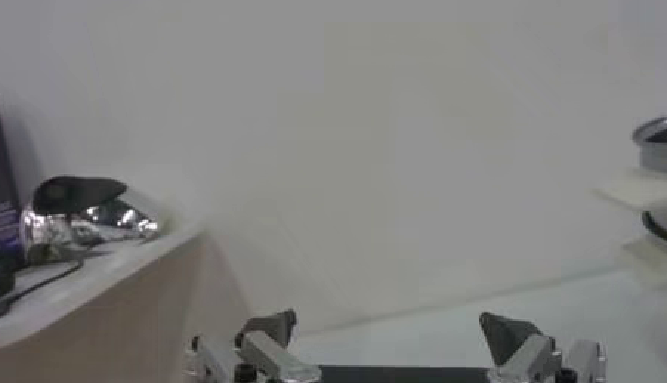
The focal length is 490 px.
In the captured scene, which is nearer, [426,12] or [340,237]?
[426,12]

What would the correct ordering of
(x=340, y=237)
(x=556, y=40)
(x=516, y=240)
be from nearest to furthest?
1. (x=556, y=40)
2. (x=516, y=240)
3. (x=340, y=237)

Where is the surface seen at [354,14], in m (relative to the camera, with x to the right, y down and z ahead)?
(0.029, -0.235, 0.651)

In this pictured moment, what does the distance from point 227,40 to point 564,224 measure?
53.0 cm

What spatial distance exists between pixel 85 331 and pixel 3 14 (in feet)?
1.652

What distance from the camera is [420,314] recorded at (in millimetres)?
684

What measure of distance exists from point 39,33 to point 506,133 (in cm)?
68.3

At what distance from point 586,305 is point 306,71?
47.2 centimetres

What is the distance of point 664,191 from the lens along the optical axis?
12.14 inches

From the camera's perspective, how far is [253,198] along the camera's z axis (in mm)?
730

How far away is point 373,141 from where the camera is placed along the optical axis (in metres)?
0.677

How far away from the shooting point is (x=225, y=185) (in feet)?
2.409

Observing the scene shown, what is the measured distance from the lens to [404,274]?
2.310ft

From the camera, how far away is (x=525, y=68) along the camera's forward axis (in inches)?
24.37

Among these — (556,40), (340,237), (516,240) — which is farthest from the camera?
(340,237)

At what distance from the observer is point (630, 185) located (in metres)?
0.342

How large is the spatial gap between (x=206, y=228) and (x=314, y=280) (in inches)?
7.16

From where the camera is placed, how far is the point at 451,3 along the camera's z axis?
2.045ft

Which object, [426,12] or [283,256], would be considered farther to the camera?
[283,256]

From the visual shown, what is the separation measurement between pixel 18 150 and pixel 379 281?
0.589m

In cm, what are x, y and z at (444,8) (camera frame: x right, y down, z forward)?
(14.5, -23.8, 62.6)

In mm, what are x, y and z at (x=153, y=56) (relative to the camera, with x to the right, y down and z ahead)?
(-255, -191, 717)

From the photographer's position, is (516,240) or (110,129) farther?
(110,129)
